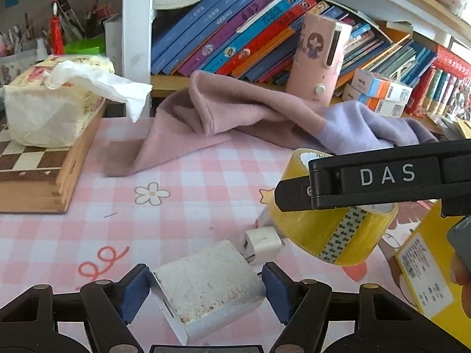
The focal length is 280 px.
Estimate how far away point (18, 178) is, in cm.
24.0
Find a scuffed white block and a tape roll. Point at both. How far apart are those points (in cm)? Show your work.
Scuffed white block: at (203, 292), depth ≈ 12.4 cm
Tape roll: at (342, 237), depth ≈ 14.3 cm
Gap in the image plane ≈ 7.9 cm
Depth gap = 14.3 − 12.4 = 1.9 cm
Straight-line distance = √(gap in the image plane² + depth gap²) = √(7.9² + 1.9²) = 8.1 cm
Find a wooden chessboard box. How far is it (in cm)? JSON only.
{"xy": [7, 175], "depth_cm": 24.1}
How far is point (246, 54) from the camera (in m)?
0.460
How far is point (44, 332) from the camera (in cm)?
6.1
